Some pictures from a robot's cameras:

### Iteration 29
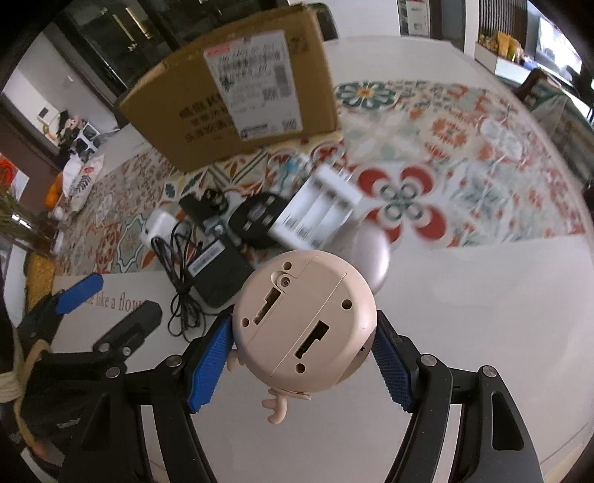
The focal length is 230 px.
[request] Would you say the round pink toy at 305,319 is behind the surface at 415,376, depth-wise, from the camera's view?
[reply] yep
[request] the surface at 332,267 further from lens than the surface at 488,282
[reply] nope

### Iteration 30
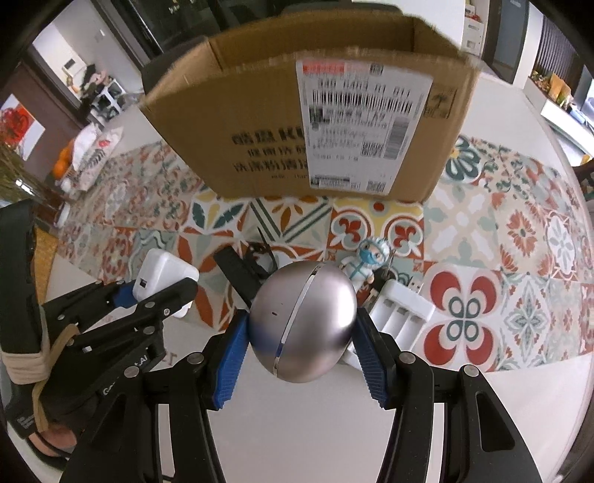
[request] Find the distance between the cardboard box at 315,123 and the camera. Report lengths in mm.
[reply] 132
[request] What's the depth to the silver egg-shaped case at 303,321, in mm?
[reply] 98
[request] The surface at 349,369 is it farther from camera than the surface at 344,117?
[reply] yep
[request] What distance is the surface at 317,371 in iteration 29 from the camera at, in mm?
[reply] 88
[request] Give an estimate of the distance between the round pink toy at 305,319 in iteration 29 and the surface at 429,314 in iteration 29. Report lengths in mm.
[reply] 118
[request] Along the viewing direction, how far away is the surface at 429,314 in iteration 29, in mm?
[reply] 157
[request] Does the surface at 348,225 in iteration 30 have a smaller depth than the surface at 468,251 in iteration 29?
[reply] nope
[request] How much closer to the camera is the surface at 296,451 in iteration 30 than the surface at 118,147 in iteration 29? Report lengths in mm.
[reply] 338
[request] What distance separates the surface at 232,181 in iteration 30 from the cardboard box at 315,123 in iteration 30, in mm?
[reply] 115
